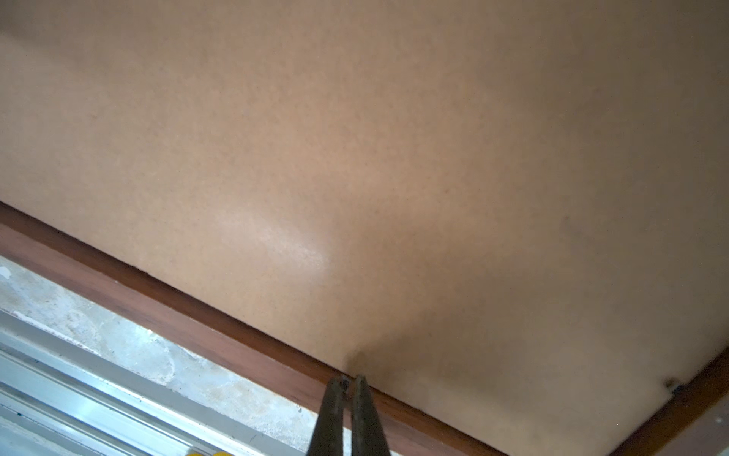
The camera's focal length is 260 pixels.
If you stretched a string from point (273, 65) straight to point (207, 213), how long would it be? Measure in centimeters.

About 5.3 centimeters.

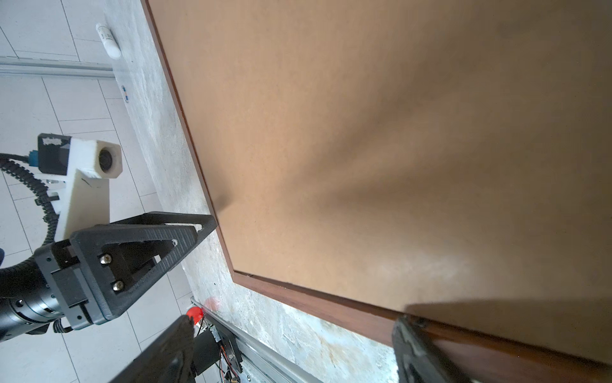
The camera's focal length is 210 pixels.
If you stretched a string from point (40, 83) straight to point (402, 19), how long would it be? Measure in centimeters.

About 103.5 centimeters.

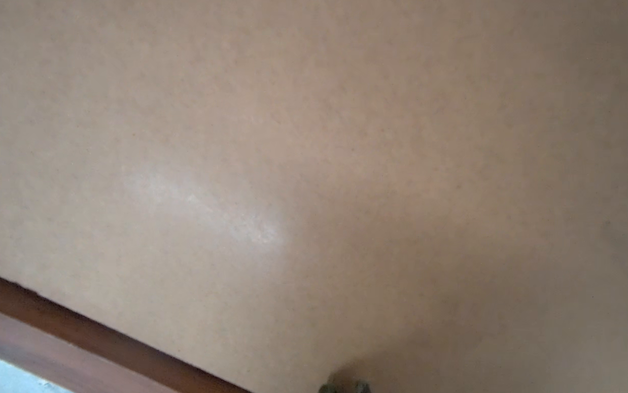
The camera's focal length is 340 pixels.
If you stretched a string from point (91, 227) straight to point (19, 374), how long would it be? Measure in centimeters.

About 7.0 centimeters.

